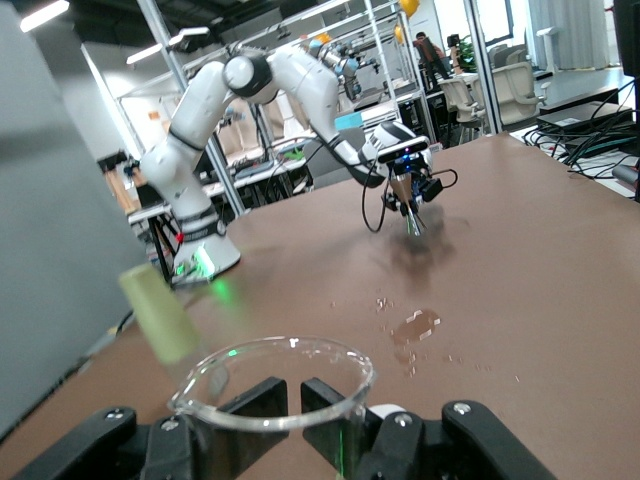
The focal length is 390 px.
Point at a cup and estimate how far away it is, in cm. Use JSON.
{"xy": [274, 407], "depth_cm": 13.5}
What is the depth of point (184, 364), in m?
0.61
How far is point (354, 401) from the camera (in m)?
0.11
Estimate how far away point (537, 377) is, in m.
0.44
